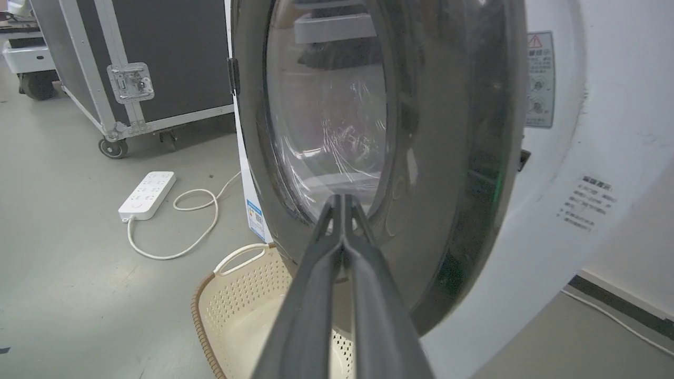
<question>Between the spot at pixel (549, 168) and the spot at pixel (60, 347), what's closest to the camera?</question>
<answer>spot at pixel (549, 168)</answer>
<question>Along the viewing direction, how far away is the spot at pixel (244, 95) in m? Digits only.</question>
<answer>0.456</answer>
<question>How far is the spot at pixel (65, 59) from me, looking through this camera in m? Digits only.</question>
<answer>0.929</answer>
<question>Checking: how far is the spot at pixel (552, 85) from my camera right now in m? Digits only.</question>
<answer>0.214</answer>
